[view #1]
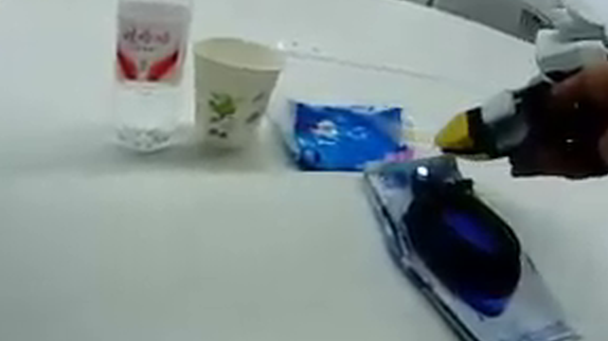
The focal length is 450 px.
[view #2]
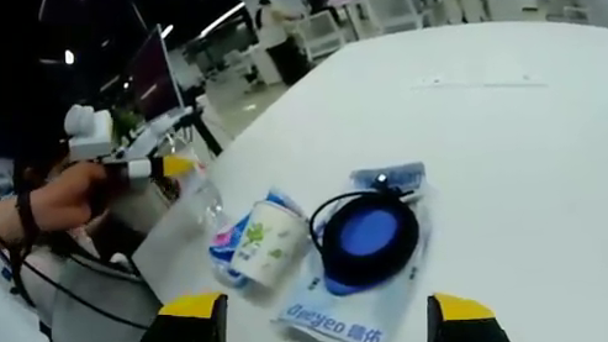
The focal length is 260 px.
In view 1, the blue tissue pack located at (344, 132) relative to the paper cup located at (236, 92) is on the right.
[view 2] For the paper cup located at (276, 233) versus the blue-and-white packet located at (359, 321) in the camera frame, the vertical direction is up.
